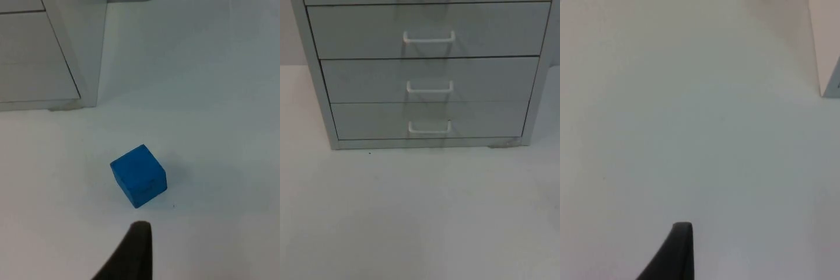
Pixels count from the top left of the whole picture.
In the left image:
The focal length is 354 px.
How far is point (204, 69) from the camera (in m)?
0.569
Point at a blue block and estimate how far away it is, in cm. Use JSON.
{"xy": [139, 175], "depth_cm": 41.6}
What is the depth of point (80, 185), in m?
0.471
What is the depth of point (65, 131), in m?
0.520
